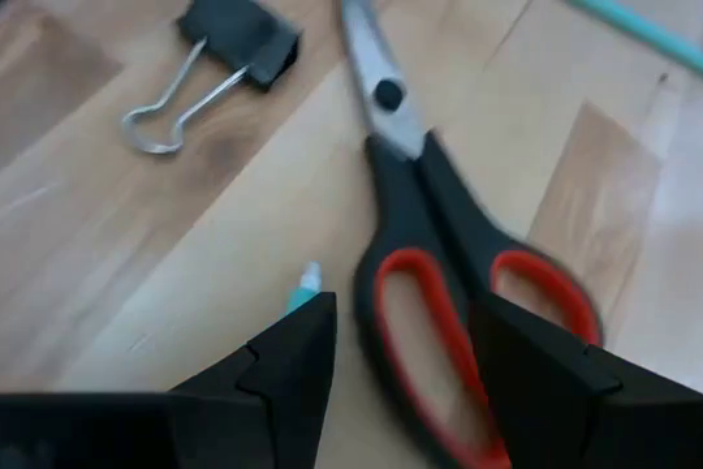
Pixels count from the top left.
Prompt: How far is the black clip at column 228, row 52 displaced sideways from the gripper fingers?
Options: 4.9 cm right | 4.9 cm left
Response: 4.9 cm left

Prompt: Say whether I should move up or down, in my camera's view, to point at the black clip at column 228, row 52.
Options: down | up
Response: up

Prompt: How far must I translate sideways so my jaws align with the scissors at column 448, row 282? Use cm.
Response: 1.3 cm right

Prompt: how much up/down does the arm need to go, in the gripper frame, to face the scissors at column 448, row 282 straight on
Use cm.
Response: 0.4 cm up

